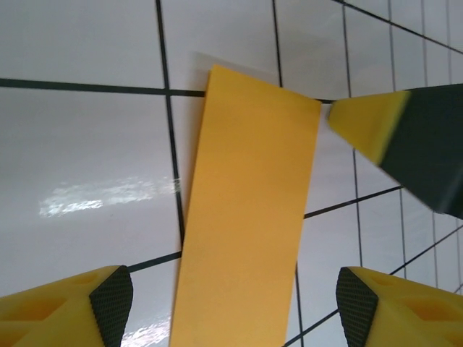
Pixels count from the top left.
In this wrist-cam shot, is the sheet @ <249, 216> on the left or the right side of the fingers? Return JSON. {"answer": "right"}
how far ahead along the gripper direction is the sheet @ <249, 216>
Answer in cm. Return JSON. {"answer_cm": 9.4}
